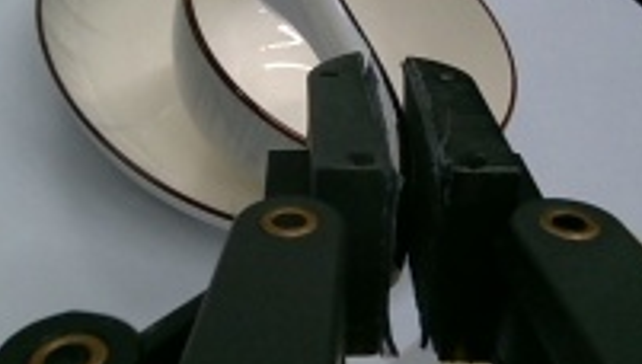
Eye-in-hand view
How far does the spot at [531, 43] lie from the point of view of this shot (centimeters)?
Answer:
Around 38.5cm.
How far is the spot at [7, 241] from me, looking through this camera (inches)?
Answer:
Around 8.4in.
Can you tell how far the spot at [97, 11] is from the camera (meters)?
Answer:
Around 0.261m.
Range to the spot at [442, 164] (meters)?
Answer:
Around 0.082m.
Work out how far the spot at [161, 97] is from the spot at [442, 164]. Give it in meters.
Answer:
Around 0.194m.
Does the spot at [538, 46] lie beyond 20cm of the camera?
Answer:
Yes.
